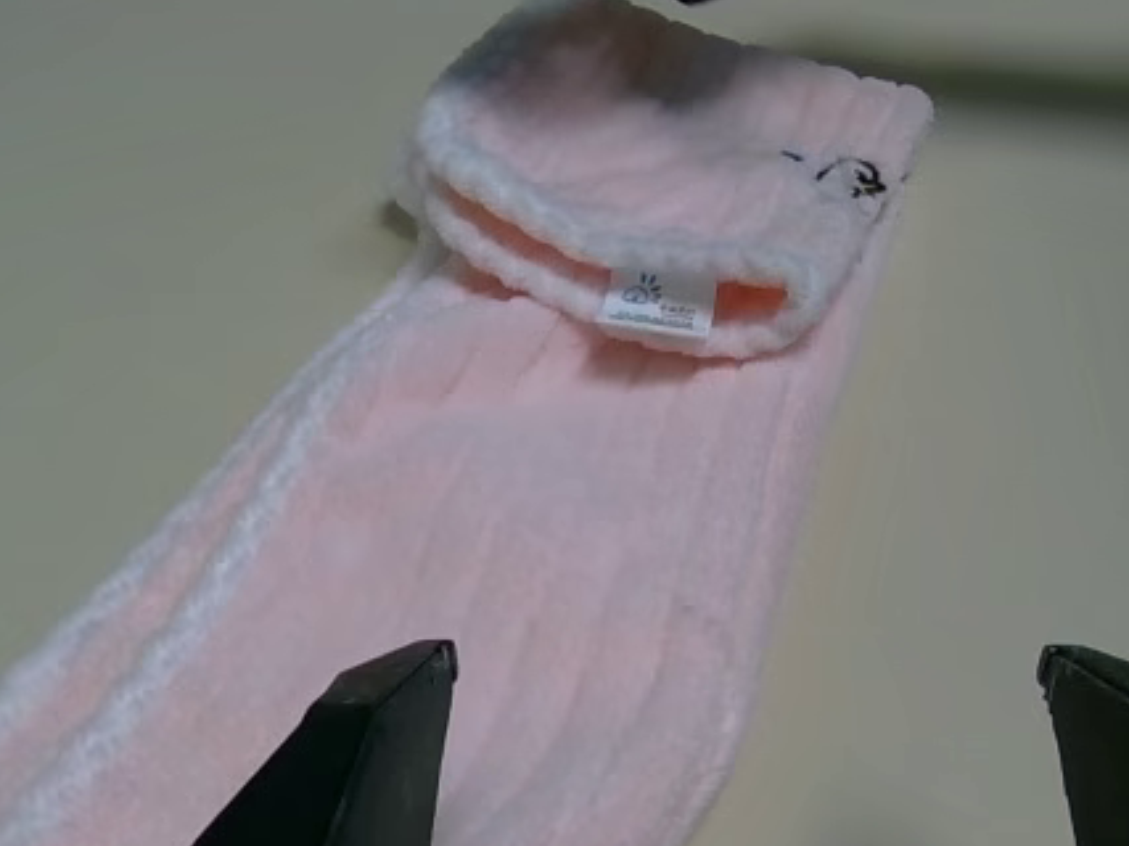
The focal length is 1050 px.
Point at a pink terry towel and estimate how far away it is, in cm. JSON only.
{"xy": [548, 456], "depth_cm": 23.0}
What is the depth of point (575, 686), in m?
0.193
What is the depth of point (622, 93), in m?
0.305
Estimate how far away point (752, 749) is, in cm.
19.2
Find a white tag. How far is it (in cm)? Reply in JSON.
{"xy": [646, 300], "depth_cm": 24.1}
